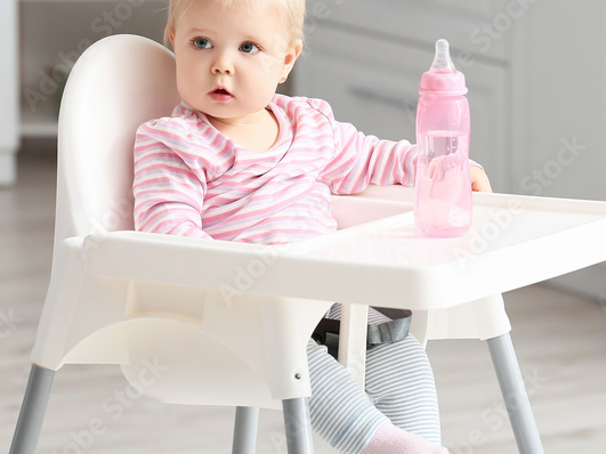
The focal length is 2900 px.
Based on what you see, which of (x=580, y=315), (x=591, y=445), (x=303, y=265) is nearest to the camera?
(x=303, y=265)

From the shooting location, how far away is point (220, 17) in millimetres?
2492

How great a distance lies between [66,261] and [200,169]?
0.16 meters

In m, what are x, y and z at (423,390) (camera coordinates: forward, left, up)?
(2.57, -0.11, -0.15)

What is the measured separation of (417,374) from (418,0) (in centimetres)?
377

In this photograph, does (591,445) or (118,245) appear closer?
(118,245)

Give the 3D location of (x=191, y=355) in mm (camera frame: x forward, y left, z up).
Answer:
(2492, 96, -110)

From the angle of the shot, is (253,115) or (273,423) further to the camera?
(273,423)

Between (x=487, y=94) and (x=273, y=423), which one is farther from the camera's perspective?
(x=487, y=94)

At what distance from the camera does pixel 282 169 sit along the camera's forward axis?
2.63m

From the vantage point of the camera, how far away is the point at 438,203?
2.42 meters

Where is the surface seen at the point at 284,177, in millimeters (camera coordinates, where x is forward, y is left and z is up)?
(2637, 17, 45)

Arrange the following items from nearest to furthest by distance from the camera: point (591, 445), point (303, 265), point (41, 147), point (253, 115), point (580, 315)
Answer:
point (303, 265)
point (253, 115)
point (591, 445)
point (580, 315)
point (41, 147)

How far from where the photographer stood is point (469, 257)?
87.2 inches

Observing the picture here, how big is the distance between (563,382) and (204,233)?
2323 mm

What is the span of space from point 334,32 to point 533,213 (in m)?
4.30

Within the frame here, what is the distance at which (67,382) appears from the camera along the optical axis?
188 inches

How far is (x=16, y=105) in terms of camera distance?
726cm

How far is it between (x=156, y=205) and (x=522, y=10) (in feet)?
11.0

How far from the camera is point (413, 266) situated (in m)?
2.12

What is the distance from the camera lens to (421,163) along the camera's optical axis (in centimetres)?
243

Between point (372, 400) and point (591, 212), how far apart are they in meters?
0.26

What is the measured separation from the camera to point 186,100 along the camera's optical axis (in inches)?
102
